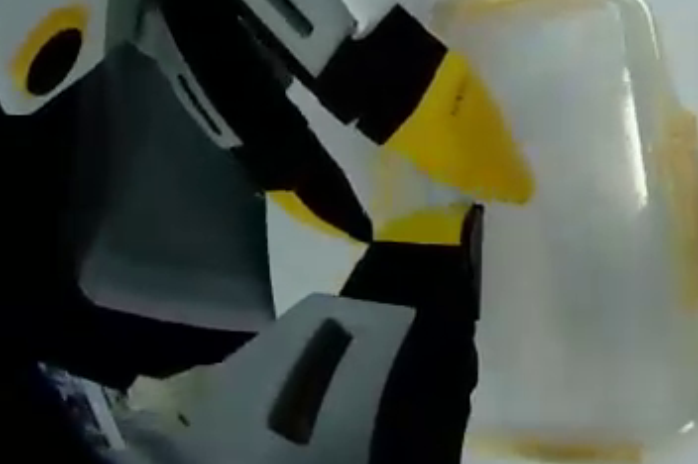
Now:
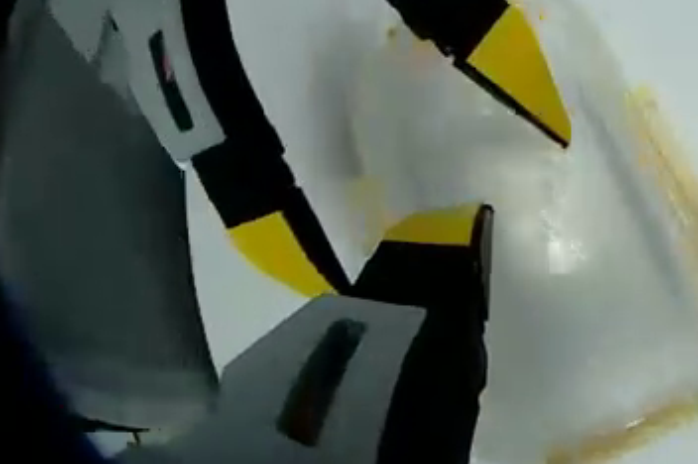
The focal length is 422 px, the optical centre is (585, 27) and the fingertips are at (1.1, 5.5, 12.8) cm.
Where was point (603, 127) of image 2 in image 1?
[641, 133]
